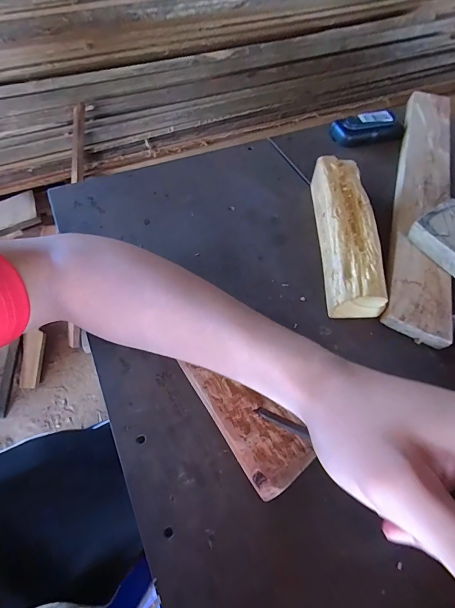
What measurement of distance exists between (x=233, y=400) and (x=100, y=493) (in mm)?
235

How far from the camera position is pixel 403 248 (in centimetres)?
37.0

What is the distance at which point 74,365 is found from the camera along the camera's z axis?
3.576 feet

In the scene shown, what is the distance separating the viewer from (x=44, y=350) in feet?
3.52

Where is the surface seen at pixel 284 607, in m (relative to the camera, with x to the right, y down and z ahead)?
(0.037, 0.199, 0.220)

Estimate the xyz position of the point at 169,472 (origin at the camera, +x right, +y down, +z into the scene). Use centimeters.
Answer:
(-4.6, 13.1, 26.6)

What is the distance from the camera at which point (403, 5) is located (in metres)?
1.20

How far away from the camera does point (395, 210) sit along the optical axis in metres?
0.42

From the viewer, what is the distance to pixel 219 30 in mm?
1132

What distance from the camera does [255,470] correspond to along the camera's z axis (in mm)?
244

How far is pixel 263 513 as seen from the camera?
0.25 metres

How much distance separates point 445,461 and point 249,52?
1.37 meters

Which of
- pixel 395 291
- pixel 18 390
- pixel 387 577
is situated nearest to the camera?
pixel 387 577

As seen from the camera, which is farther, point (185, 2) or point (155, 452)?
point (185, 2)

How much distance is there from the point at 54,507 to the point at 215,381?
25.4cm

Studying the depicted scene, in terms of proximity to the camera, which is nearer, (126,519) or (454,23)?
(126,519)

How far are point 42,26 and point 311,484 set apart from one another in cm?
137.5

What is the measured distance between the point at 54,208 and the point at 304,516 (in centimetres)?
43.8

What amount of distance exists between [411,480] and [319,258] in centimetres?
28.6

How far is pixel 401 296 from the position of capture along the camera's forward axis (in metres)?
0.33

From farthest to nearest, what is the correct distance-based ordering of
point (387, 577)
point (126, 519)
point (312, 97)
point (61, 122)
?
1. point (312, 97)
2. point (61, 122)
3. point (126, 519)
4. point (387, 577)

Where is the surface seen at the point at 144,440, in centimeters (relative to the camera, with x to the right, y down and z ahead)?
(-6.8, 11.1, 27.8)

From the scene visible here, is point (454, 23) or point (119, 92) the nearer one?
point (119, 92)
